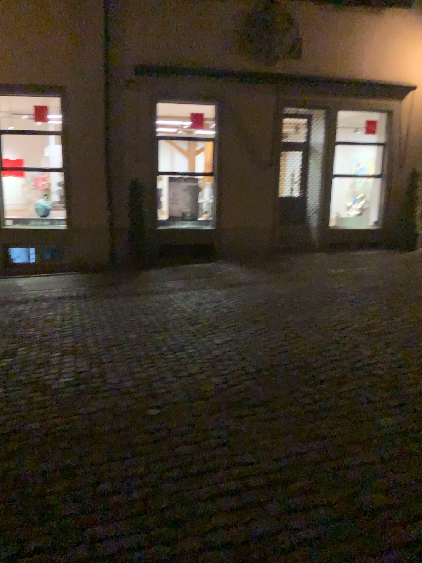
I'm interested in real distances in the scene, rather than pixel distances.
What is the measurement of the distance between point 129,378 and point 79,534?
80.4 inches

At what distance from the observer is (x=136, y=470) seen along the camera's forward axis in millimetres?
2766

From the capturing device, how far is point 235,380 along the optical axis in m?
4.12

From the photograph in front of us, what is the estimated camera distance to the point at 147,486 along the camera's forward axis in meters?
2.60

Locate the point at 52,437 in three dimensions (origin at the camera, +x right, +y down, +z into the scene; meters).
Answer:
(-1.09, 1.13, 3.24)

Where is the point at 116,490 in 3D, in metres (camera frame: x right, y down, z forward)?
(-0.52, 1.19, 2.58)

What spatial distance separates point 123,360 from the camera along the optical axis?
472 cm

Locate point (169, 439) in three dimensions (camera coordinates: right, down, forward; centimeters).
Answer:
(-27, 109, 310)

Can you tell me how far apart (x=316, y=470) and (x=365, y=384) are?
1.41 meters

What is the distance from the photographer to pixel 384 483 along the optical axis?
2535 millimetres

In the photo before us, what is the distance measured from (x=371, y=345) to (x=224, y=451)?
8.55ft

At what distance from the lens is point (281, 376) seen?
4203mm

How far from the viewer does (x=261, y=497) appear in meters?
2.47

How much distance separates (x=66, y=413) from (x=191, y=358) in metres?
1.48

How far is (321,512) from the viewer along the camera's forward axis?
7.63 ft

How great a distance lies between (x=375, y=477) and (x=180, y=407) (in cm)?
154

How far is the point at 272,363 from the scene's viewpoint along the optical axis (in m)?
4.56
